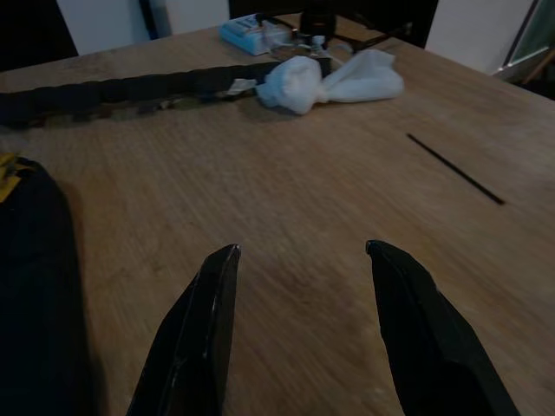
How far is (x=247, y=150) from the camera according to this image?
11.08 inches

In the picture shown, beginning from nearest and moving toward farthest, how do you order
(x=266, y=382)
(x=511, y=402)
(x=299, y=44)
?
(x=511, y=402) < (x=266, y=382) < (x=299, y=44)

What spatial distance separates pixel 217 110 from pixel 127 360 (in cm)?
23.2

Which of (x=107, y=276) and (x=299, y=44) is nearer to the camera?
(x=107, y=276)

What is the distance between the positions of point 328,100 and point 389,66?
68 mm

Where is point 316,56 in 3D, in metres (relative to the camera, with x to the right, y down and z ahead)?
(0.041, -0.159, 0.385)

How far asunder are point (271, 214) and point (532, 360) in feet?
0.487

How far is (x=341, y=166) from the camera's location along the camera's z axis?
264 mm

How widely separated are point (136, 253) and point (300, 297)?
0.098 meters

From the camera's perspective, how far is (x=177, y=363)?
6.4 cm

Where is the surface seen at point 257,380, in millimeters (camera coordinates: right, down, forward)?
(-9, 74, 149)

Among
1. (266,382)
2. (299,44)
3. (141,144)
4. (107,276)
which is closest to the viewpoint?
(266,382)

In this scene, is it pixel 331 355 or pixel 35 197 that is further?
pixel 35 197

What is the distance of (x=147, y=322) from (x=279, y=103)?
201 mm

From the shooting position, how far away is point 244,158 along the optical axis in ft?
0.901

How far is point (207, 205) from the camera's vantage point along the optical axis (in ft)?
0.766

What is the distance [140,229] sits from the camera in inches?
8.59

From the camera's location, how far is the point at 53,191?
0.725 ft

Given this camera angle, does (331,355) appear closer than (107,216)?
Yes

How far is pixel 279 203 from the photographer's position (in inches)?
9.25

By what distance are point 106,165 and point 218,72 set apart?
12.7 cm

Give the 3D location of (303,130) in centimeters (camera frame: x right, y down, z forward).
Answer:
(2.1, -6.2, 30.1)

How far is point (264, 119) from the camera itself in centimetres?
31.6
